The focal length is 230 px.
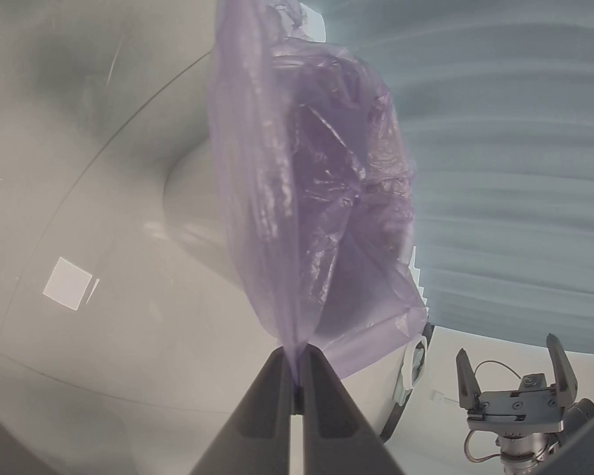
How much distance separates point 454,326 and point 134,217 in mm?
1998

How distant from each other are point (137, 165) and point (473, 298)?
1.480m

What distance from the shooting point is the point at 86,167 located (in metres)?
0.200

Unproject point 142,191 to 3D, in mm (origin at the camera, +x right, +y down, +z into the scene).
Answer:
(-198, -59, 256)

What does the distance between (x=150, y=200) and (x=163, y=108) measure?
128 mm

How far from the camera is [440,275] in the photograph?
1.032m

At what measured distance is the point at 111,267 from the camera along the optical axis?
23.2 cm

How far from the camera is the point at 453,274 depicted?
97.5cm

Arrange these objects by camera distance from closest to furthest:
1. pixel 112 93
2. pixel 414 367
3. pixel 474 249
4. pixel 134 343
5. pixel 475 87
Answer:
pixel 112 93, pixel 134 343, pixel 475 87, pixel 474 249, pixel 414 367

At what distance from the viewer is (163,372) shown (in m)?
0.280

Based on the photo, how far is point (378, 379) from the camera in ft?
3.530

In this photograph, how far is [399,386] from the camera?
1338 mm

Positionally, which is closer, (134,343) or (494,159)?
(134,343)

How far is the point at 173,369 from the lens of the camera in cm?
29.2

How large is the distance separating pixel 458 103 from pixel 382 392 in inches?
57.96

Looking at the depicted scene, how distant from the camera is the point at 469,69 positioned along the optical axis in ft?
1.122

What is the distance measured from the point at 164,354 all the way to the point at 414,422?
6.647 ft

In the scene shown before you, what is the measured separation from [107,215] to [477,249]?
3.481 feet

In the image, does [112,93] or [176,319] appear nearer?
[112,93]

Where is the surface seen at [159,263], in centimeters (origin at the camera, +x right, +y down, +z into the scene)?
(-18.7, 3.6, 28.0)

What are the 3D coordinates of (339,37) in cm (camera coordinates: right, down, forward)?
(9.7, -43.8, 39.5)

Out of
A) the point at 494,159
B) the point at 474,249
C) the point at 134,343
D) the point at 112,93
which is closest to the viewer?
the point at 112,93

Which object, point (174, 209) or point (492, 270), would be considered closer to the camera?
point (174, 209)
